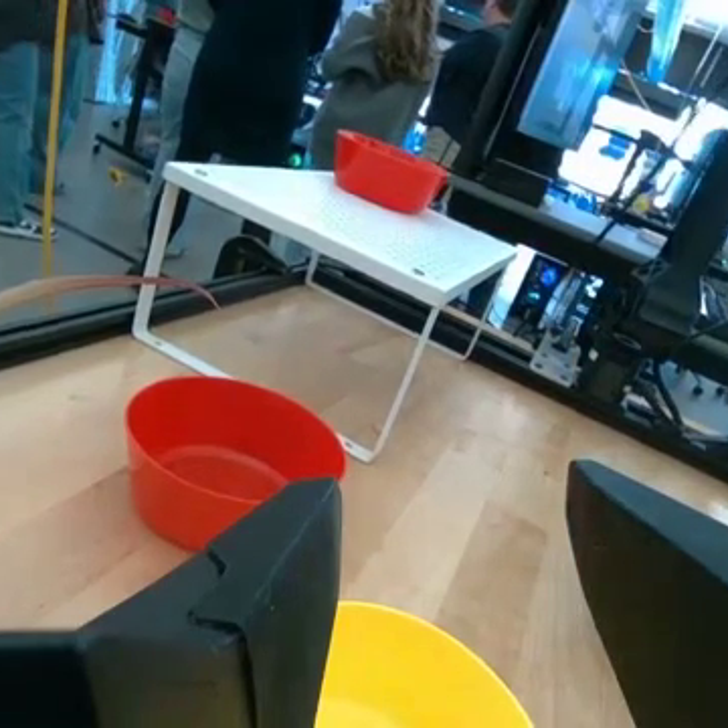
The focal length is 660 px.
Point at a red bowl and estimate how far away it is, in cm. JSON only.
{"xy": [385, 174], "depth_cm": 61.0}
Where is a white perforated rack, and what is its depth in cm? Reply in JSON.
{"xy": [290, 209], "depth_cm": 45.6}
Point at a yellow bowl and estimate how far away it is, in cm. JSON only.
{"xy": [407, 680], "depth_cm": 26.5}
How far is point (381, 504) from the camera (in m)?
0.42
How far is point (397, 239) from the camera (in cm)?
49.8
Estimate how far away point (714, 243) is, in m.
0.65
